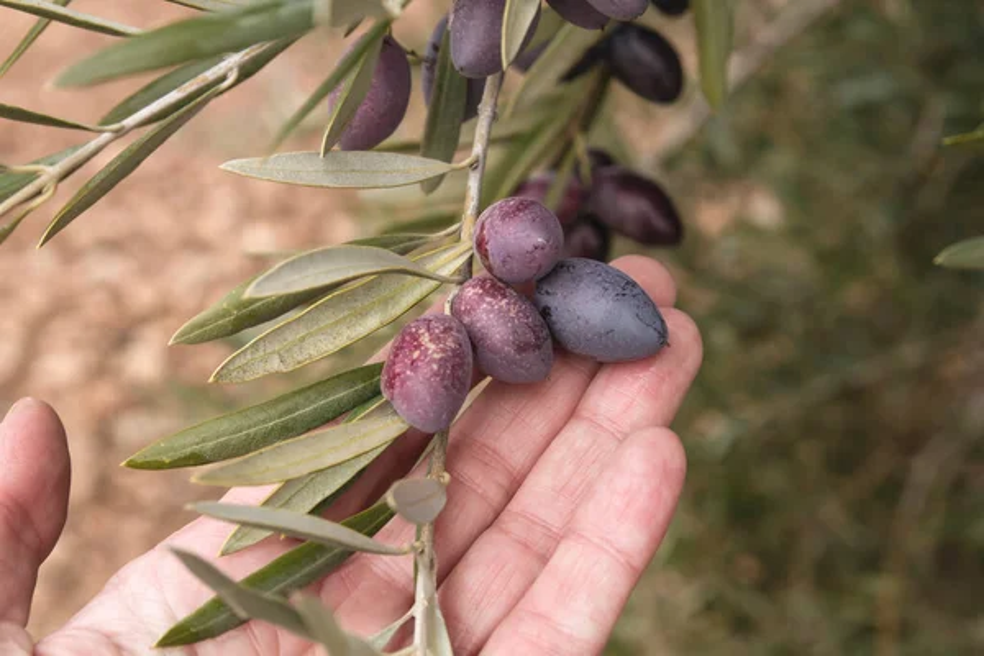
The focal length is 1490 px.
- How much distance separates the camera from the dark purple olive at pixel x=599, y=312? Use centimetres. Tell me briefly.
- Somewhere near 28.2 centimeters.
- Where along the depth axis is pixel x=596, y=445, counting from the camera? Use centimetres. Tell me briefly.
- It's roughly 31.8 centimeters from the lens.
- Say whether the green leaf at pixel x=261, y=423 sits closer to the lens than pixel x=468, y=535 does. (yes/no)
- Yes.
- Pixel x=507, y=359: less than 10 centimeters from camera? (yes/no)
- No.
- depth from camera for pixel x=604, y=346
Use centimetres. Tell me briefly.
- 28.9 centimeters or so.
- Please compute the straight-line distance between the green leaf at pixel x=261, y=423 and the dark purple olive at pixel x=599, y=312. Use centimetres. Tell me briefly.
- Estimated: 6.6 centimeters.
- What's the spatial distance between pixel x=507, y=359 and pixel x=596, y=445? Use centimetres. Tell me briefly.
- That's roughly 5.2 centimeters.
